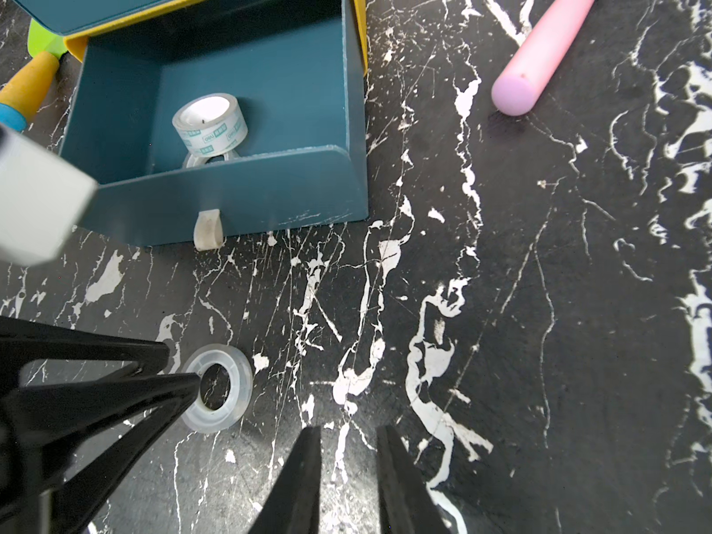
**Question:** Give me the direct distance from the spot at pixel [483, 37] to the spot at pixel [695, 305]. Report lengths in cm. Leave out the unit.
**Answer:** 19.0

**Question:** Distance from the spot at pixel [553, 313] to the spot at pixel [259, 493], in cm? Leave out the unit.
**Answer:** 18.0

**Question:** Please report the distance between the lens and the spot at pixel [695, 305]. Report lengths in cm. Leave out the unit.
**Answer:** 14.3

